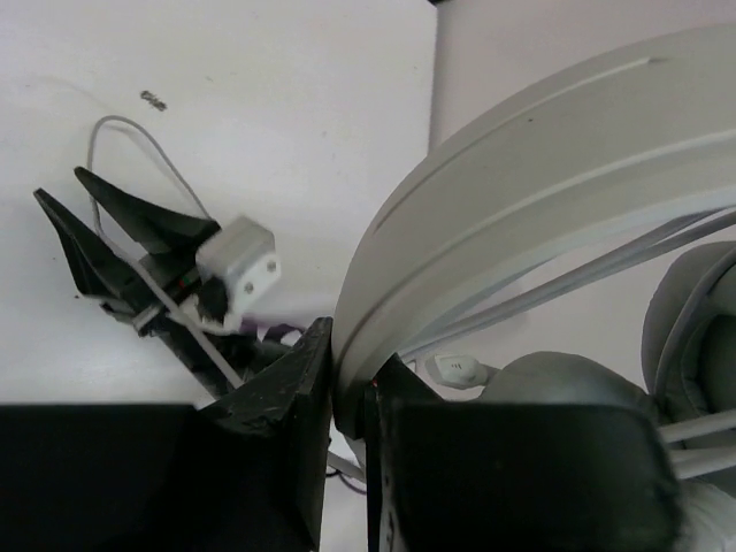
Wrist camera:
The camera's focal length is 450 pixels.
Of point (162, 308) and point (390, 359), the lower depth value goes to point (390, 359).
As the crow flies, point (443, 69) to point (505, 153) is 92.9 centimeters.
In the real scene, point (162, 308) and point (182, 119) are separated by 31.9 centimeters, point to point.
The range from the camera to point (420, 316) is 8.7 centimeters.
Along the camera's viewing axis, point (505, 153) is 8.4 centimeters out.
